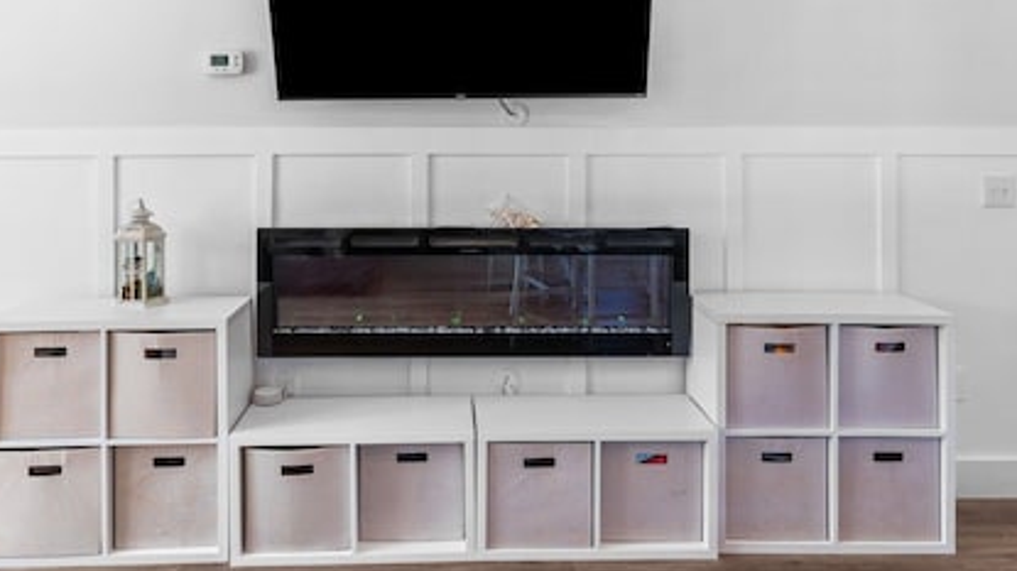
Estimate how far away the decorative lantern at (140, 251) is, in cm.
329.1
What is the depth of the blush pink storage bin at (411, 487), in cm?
307.8
